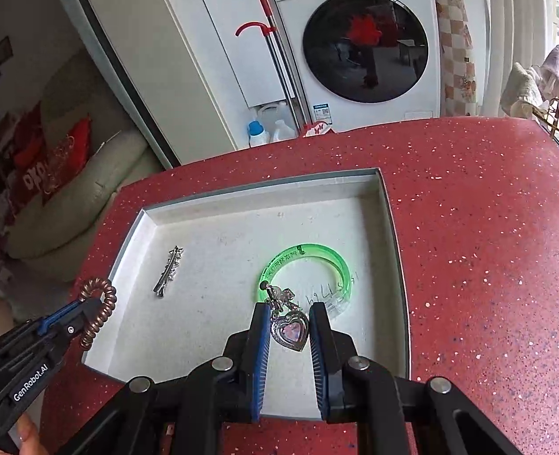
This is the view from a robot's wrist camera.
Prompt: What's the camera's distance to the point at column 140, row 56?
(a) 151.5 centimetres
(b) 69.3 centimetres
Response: b

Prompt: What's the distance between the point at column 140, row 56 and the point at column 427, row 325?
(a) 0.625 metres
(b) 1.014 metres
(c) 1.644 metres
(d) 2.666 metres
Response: b

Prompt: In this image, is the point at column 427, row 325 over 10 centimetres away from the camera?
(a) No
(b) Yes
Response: b

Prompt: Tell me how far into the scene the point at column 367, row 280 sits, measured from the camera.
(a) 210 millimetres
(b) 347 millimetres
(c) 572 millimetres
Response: a

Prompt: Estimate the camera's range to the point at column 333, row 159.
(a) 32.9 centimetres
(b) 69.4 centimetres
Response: a

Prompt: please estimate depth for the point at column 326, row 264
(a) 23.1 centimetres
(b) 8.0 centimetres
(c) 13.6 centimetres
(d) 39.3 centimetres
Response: a

